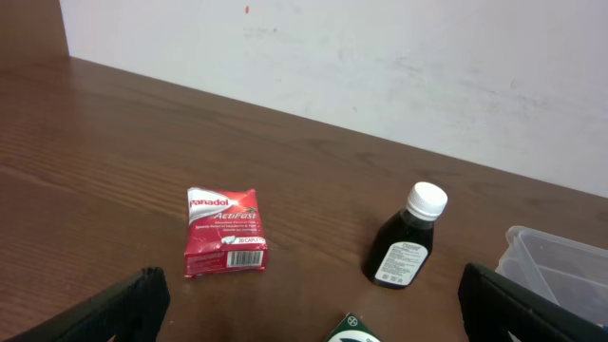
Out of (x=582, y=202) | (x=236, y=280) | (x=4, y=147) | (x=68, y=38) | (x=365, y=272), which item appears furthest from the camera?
(x=68, y=38)

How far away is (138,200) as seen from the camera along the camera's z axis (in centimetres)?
33.5

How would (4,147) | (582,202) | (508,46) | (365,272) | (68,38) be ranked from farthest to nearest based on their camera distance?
(68,38) > (582,202) > (508,46) > (4,147) > (365,272)

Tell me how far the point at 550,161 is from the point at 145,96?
30.07 inches

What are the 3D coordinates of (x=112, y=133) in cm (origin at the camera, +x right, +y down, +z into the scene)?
(-27.4, -5.4, 43.2)

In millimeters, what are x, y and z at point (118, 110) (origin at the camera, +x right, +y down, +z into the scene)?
(-301, -97, 488)

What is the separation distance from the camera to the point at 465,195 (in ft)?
1.63

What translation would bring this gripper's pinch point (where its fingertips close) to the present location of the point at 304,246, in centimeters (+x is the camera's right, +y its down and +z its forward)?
(-0.1, 4.6, 23.5)

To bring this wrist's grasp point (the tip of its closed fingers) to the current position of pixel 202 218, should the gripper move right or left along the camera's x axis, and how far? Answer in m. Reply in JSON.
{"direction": "left", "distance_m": 0.094}

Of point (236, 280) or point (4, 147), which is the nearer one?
point (236, 280)

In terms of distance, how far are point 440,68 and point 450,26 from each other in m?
0.07

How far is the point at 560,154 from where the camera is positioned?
22.60 inches

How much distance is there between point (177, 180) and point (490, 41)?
20.63 inches

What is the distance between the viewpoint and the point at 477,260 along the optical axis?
37.2cm

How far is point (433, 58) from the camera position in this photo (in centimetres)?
52.4

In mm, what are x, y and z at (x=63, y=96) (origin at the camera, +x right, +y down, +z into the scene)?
(-393, -121, 492)

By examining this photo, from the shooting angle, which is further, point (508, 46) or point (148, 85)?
point (148, 85)

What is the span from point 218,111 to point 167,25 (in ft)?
0.62

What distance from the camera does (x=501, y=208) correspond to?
48.7 cm

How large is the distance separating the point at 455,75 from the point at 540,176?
0.906ft

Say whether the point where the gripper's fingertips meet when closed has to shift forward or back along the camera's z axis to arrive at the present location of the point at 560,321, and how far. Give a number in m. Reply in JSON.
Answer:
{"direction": "back", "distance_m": 0.035}

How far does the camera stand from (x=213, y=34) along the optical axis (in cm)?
56.4

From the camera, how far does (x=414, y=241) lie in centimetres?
27.1

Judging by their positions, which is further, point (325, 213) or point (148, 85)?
point (148, 85)

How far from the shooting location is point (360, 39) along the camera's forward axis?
52.8cm

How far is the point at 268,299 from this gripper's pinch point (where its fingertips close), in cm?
19.4

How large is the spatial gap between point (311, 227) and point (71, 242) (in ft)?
0.76
